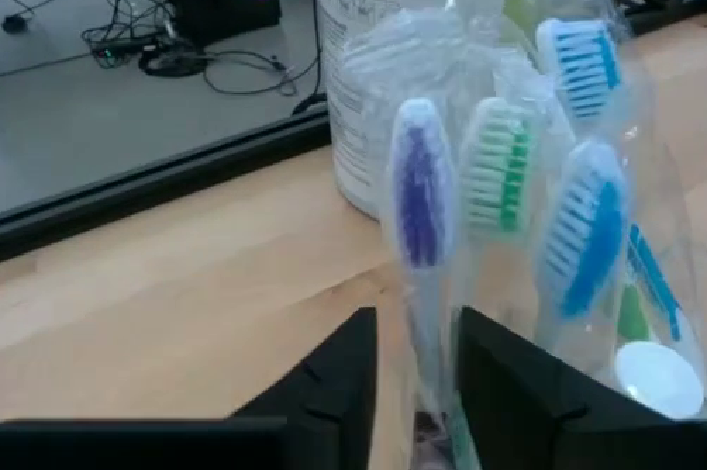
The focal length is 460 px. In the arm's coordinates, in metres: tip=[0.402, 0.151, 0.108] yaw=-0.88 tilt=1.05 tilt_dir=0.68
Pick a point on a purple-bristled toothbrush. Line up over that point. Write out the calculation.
Purple-bristled toothbrush: at (421, 211)
Going straight down, the gripper lands at: (412, 321)
Error right in the image ≈ 0.000 m
Error up in the image ≈ 0.011 m
Image right, in the arm's axes = (cos(yaw), sin(yaw)) = (cos(-0.88), sin(-0.88)) = (0.637, -0.771)
Image up, in the arm's axes = (-sin(yaw), cos(yaw)) = (0.771, 0.637)
Move = error right * image right + error up * image up = 0.000 * (0.637, -0.771) + 0.011 * (0.771, 0.637) = (0.008, 0.007) m
Target = tip + move = (0.402, 0.151) + (0.008, 0.007) = (0.410, 0.158) m
Distance to move = sqrt(0.008^2 + 0.007^2) = 0.011 m
Lined up before the move (within 0.02 m)? 0.011 < 0.02, so yes
